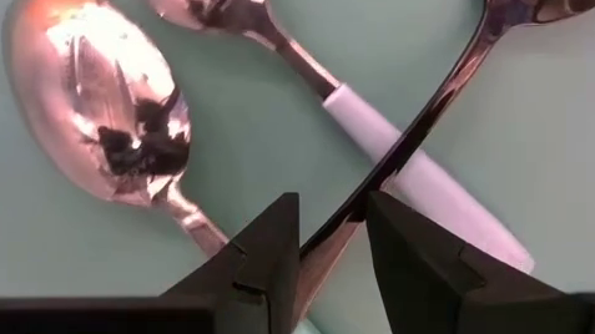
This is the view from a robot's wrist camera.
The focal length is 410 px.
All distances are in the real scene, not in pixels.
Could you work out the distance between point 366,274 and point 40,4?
approx. 124 millimeters
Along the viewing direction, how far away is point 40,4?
approx. 100 millimeters
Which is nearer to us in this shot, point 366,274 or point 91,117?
point 91,117
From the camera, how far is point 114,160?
approx. 108 millimeters
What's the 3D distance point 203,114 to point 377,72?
approx. 53 millimeters
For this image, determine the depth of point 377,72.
approx. 121 millimeters
